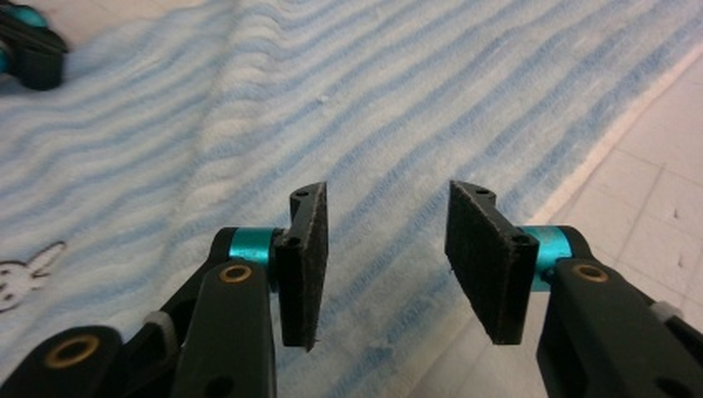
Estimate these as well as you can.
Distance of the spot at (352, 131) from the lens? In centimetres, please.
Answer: 15.6 cm
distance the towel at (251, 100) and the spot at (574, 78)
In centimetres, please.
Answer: 15.1 cm
